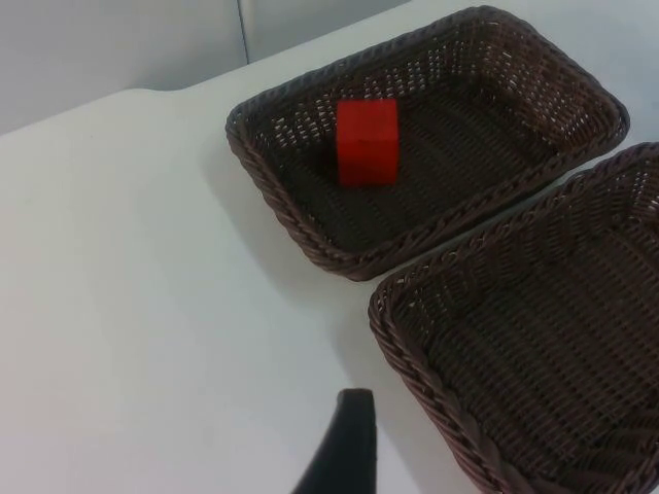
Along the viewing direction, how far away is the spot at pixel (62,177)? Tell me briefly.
About 568 mm.
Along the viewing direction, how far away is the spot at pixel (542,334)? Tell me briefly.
Depth: 464 mm.
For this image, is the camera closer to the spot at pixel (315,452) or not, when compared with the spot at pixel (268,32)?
Yes
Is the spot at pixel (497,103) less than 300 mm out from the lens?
No
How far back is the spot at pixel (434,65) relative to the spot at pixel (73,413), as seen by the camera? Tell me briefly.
That's about 130 mm.
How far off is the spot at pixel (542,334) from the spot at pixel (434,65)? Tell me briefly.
I'd say 267 mm.
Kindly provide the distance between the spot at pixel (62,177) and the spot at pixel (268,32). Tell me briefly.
Roughly 259 mm in a straight line.
